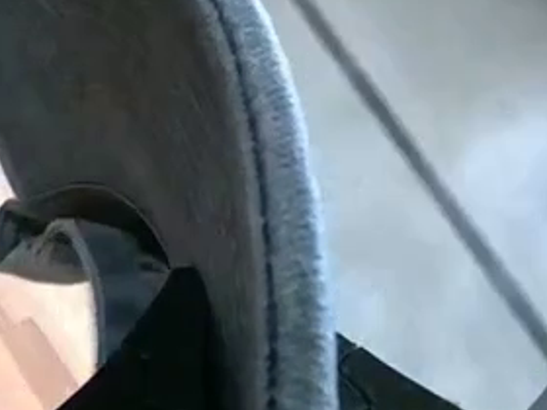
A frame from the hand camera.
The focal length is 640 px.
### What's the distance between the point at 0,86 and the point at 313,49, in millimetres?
1826

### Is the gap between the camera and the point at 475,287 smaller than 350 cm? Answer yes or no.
yes

